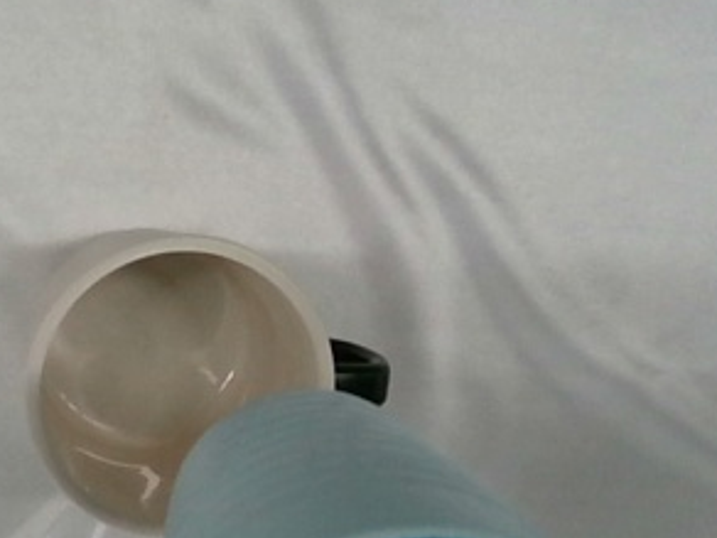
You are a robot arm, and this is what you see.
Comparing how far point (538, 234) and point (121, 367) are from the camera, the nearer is point (121, 367).
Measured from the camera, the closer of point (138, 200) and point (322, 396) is point (322, 396).
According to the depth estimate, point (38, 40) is 336 millimeters from the camera.
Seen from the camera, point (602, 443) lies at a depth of 441 millimeters.
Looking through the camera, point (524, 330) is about 420 millimeters away.
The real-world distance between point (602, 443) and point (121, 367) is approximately 220 millimeters.
